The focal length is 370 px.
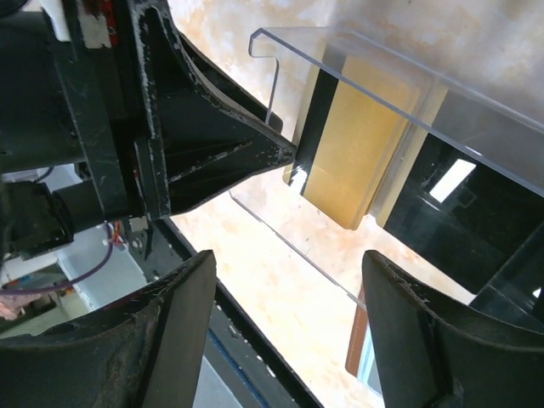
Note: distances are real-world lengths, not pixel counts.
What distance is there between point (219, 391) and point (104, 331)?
497 millimetres

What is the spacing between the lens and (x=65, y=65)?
0.114 metres

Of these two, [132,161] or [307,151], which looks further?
[307,151]

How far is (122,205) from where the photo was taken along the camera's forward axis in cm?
15.7

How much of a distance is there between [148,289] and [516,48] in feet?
0.541

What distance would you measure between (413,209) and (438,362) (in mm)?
136

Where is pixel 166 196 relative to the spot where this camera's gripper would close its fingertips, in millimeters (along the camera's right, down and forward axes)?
(-53, -25, 16)

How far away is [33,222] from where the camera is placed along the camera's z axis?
0.445 m

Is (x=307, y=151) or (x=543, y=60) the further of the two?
(x=307, y=151)

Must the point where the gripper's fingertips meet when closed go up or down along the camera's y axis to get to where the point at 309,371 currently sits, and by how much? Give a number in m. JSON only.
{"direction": "down", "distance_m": 0.135}

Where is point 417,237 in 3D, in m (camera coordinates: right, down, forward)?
(0.083, 0.019, 0.203)

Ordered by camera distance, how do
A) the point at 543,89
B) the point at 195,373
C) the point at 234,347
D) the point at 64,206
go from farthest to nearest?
the point at 64,206
the point at 234,347
the point at 543,89
the point at 195,373

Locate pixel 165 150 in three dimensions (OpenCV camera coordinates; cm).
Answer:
(-4.7, -2.4, 16.7)

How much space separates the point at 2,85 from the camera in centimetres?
12.3

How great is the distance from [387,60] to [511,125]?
64mm

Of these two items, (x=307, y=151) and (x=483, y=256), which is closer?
(x=483, y=256)

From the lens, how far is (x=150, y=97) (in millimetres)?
130

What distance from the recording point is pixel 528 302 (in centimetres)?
16.8

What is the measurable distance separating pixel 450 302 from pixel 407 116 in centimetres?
10.0

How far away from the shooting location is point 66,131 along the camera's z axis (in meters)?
0.137

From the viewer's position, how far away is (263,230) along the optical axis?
0.313 m

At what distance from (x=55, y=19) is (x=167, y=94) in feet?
0.140

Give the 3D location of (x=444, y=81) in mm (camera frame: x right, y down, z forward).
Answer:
(82, -58, 167)

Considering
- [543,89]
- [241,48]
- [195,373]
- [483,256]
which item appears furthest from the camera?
[241,48]

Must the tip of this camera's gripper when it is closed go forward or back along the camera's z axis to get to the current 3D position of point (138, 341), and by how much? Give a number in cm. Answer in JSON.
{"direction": "back", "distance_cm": 7.3}

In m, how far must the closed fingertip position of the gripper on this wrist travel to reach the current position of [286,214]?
0.137

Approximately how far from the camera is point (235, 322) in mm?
418
